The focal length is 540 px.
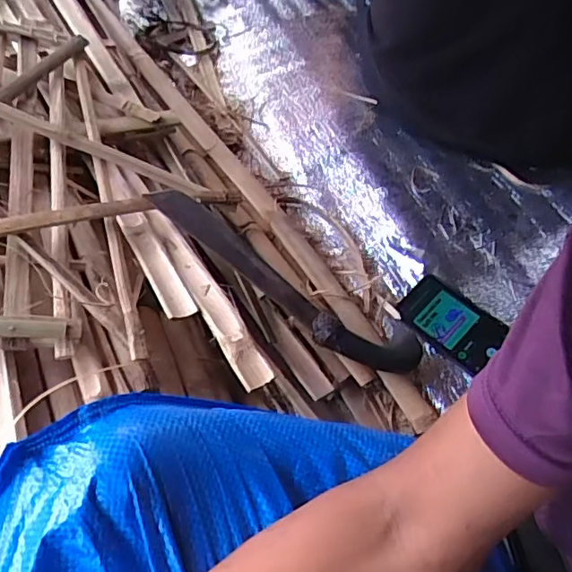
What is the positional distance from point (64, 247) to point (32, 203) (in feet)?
0.247

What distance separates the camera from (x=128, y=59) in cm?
84.0

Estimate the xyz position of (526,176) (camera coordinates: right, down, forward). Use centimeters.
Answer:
(38.4, -17.5, 86.2)

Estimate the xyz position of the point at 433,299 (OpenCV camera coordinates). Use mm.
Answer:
(191, 18, 701)

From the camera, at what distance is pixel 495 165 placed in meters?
0.863

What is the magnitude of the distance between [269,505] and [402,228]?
1.646 ft

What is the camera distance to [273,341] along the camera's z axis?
612 mm

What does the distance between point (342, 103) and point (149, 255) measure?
47.8cm

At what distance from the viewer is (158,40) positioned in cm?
100.5

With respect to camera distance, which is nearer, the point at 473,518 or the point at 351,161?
the point at 473,518

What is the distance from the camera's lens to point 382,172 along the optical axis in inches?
32.74

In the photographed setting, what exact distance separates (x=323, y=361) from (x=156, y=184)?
30.3cm

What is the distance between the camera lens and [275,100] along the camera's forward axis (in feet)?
3.033

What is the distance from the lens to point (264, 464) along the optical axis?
0.387 m

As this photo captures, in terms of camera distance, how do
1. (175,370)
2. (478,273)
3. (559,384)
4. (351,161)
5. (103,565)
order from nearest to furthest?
(559,384)
(103,565)
(175,370)
(478,273)
(351,161)

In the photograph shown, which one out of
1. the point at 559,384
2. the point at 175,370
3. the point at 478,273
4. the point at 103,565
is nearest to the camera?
the point at 559,384

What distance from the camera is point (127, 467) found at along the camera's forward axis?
349 millimetres

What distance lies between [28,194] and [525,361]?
54.0 centimetres

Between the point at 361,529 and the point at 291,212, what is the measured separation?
576mm

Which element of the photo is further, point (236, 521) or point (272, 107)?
point (272, 107)

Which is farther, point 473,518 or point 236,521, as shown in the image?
point 236,521

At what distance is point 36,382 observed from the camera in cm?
51.0

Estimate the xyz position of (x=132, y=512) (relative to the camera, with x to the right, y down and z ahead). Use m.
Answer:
(-0.097, 0.143, 0.341)
